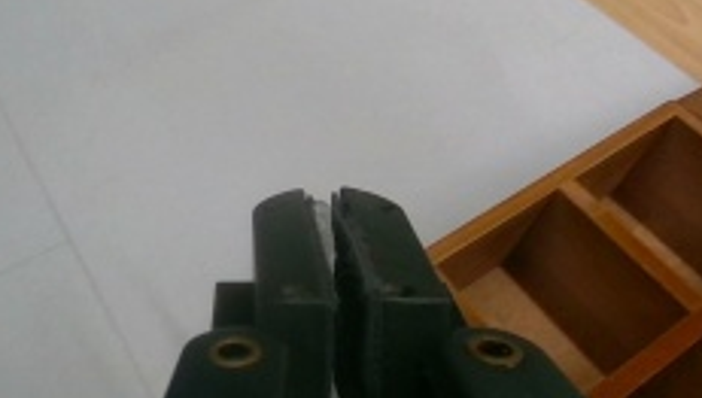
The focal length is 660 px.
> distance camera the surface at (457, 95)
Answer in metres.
0.335
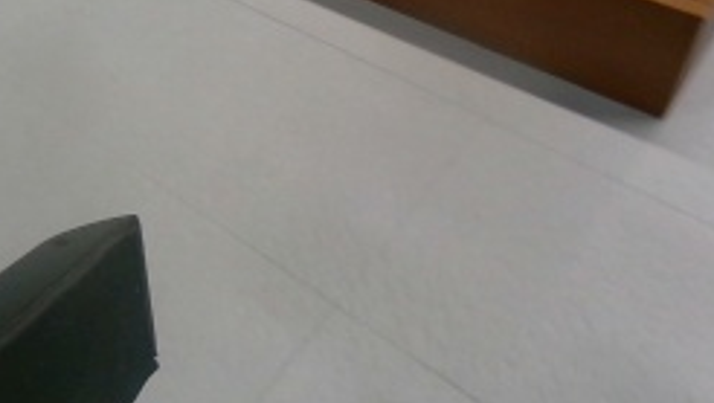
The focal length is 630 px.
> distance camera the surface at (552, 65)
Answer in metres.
0.244
